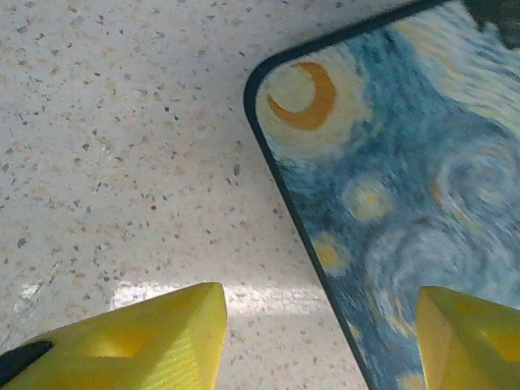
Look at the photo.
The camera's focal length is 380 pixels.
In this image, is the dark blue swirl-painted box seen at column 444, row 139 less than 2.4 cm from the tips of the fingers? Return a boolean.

false

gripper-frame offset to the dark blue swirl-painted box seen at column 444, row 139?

3.5 cm right; 3.1 cm up; 3.2 cm forward

